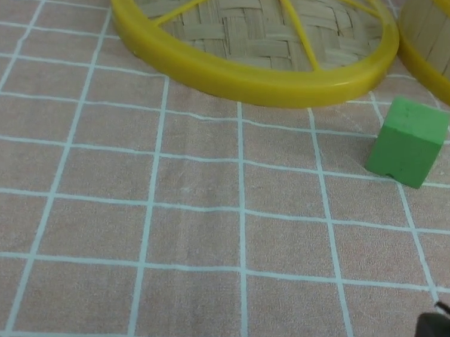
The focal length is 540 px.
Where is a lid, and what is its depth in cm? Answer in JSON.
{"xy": [244, 79], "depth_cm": 37.4}
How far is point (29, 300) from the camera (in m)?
0.24
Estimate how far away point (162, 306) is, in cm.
25.4
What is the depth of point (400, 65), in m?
0.46
